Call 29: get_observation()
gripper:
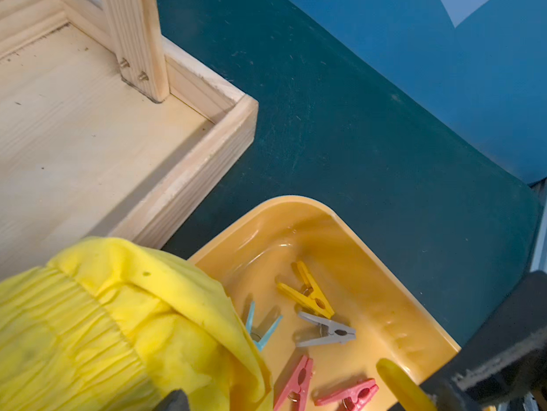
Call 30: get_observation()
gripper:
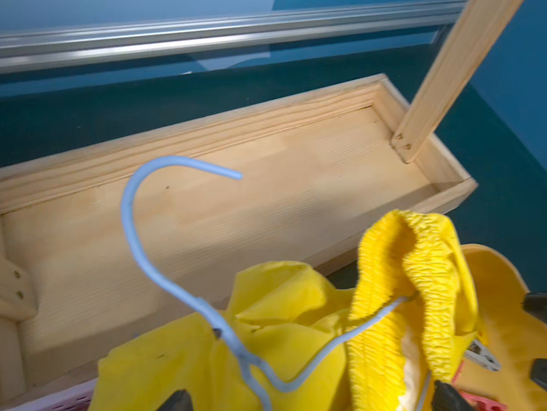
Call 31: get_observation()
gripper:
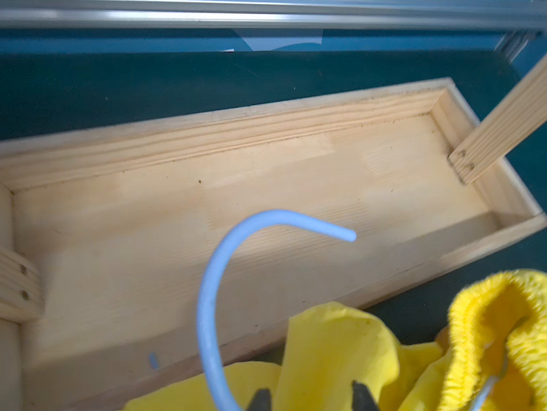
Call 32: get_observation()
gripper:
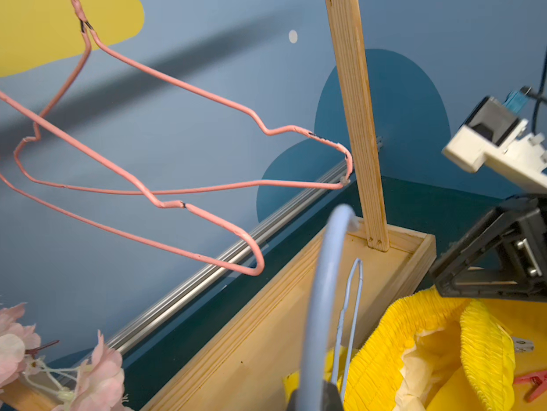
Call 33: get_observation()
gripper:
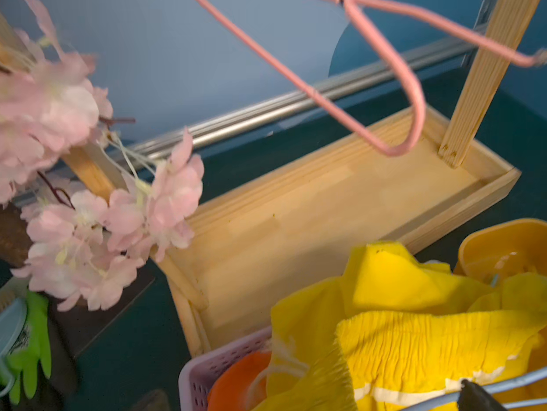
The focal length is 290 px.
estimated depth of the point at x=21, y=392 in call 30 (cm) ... 27
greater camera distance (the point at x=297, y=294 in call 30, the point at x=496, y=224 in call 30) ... point at x=496, y=224 in call 30
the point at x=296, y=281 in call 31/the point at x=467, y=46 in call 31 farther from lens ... point at x=467, y=46 in call 31
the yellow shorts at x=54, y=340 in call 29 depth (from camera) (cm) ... 10
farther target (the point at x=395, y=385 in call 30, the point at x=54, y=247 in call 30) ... point at x=54, y=247 in call 30
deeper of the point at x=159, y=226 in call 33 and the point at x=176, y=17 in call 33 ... point at x=176, y=17 in call 33
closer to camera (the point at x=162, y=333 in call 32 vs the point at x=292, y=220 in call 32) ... point at x=162, y=333 in call 32
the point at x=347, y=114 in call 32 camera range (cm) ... 50
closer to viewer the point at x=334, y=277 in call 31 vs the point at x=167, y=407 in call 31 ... point at x=167, y=407 in call 31
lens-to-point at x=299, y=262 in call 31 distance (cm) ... 31
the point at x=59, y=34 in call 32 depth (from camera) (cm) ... 47
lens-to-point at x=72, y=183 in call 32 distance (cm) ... 51
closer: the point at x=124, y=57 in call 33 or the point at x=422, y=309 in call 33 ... point at x=422, y=309 in call 33
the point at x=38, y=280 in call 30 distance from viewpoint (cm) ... 33
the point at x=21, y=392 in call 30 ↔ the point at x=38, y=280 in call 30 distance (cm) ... 10
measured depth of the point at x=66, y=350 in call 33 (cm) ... 43
